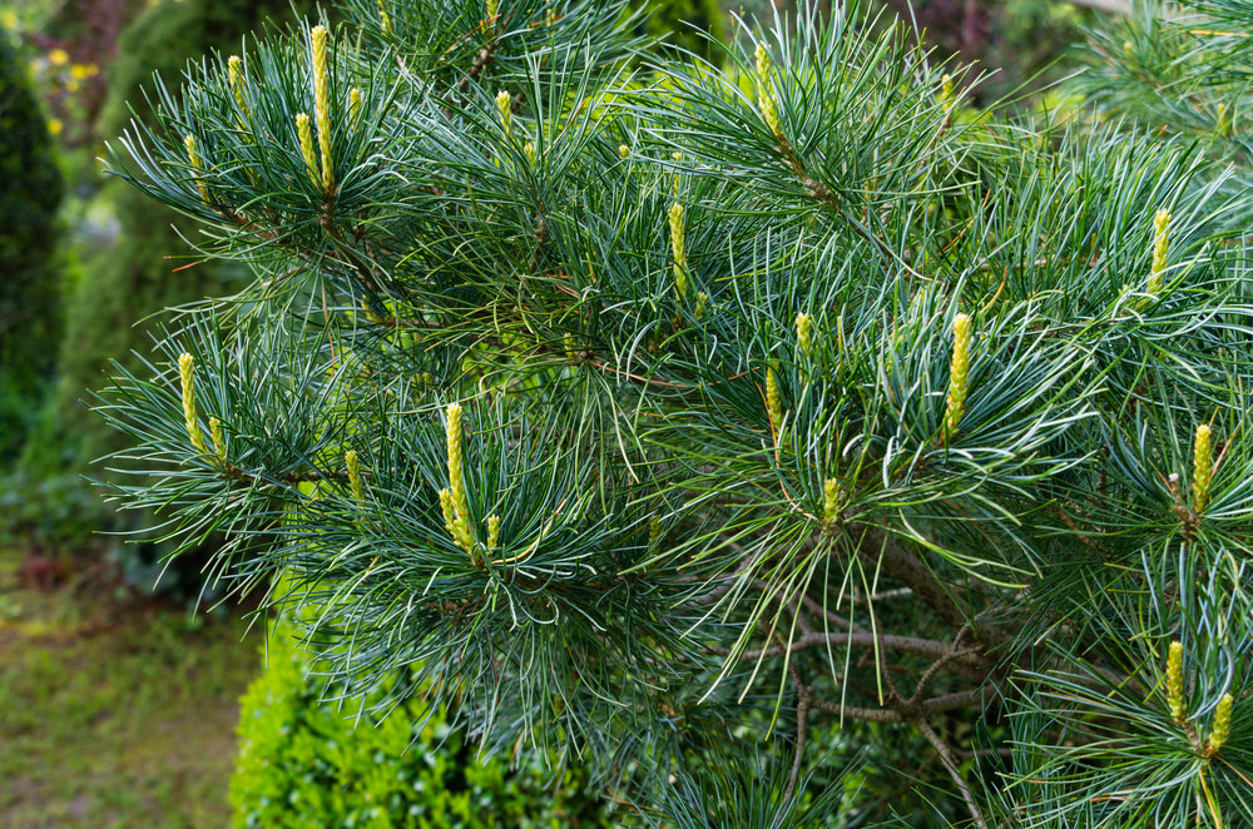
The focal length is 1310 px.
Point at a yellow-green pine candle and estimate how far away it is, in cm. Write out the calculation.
Pixel: (322, 104)
Edges: (317, 26), (327, 194)
Apparent size = sqrt((327 - 317)**2 + (194 - 26)**2) = 168 px
Real size ~ 7.8 cm
Distance from the camera = focal length * real size / apparent size = 1310 * 7.8 / 168 = 60.8 cm
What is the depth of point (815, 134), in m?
0.61
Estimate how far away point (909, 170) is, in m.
0.66
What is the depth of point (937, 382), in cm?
53.3
